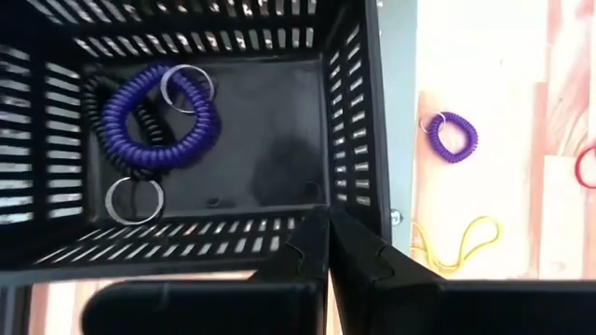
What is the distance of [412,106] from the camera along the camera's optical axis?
1.046 feet

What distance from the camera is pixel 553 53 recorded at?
0.322 meters

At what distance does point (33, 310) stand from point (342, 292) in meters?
0.382

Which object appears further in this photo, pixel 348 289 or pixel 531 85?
pixel 531 85

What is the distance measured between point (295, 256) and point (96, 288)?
33.5cm

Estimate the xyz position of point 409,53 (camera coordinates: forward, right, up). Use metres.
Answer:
(0.321, 0.116, 0.125)

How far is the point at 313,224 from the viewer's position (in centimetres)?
8.8

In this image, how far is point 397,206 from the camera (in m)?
0.316

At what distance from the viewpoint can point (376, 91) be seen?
172 millimetres

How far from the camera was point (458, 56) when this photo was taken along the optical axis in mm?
321

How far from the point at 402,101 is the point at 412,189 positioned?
0.305 ft

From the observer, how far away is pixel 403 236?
0.314 meters

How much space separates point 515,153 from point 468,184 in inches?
2.41

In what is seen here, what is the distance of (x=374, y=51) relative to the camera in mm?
173

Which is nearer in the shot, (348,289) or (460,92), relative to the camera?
(348,289)

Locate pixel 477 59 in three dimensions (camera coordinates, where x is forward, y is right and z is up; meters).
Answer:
(0.321, 0.190, 0.120)
